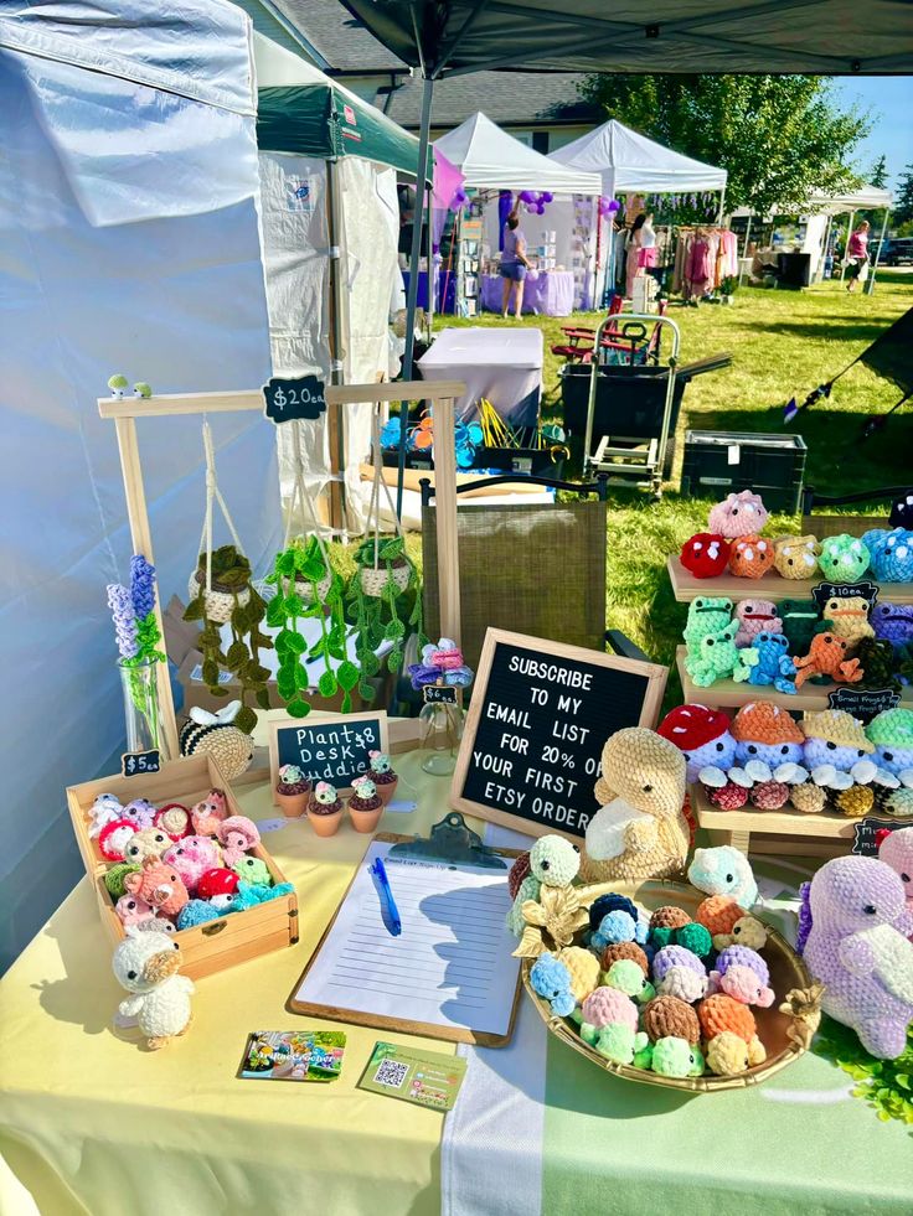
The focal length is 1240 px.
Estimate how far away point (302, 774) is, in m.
1.632
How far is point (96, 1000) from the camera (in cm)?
130.7
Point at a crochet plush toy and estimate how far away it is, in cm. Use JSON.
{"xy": [640, 803], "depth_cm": 136.1}
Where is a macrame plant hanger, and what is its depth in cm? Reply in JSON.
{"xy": [228, 606], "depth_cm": 162.4}
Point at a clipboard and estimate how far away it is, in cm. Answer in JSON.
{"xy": [454, 858], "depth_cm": 151.7}
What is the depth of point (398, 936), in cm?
139.8
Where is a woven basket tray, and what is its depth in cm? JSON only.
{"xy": [766, 1019], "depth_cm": 124.1}
